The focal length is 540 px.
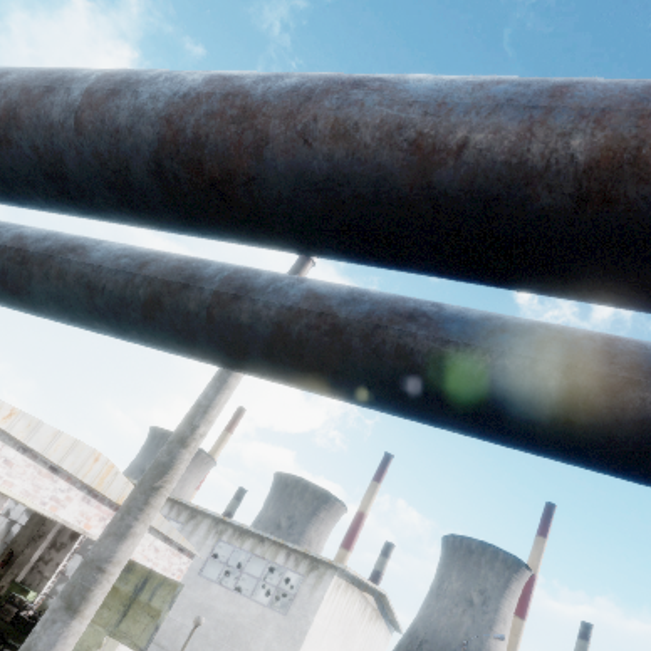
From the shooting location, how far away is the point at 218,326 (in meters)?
2.83

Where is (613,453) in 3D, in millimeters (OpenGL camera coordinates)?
(1113, -495, -1921)

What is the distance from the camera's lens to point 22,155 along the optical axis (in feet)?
7.62

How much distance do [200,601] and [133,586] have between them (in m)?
14.8

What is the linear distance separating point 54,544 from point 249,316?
2082 cm

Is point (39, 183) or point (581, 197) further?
point (39, 183)

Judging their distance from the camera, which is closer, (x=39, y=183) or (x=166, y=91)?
(x=166, y=91)

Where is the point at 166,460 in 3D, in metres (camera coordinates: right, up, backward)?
(-1.87, -1.64, -6.51)

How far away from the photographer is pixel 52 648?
5.40 metres

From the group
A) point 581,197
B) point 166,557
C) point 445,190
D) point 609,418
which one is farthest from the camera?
point 166,557

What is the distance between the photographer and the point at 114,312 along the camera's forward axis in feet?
10.6

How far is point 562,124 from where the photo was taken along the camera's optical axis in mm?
1316

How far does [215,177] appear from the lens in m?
1.85

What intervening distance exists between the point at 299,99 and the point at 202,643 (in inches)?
1152

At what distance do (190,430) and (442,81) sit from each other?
19.3 ft

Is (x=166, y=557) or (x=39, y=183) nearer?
(x=39, y=183)

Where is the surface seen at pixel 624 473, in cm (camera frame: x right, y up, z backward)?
(119, -59, -196)

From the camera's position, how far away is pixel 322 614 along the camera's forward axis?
25.3m

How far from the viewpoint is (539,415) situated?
6.67 ft

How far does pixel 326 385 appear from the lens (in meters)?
2.60

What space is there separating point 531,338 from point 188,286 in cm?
178

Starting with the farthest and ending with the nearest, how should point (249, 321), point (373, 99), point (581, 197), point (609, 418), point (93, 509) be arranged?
point (93, 509) → point (249, 321) → point (609, 418) → point (373, 99) → point (581, 197)

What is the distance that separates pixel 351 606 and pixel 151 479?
26.5 metres
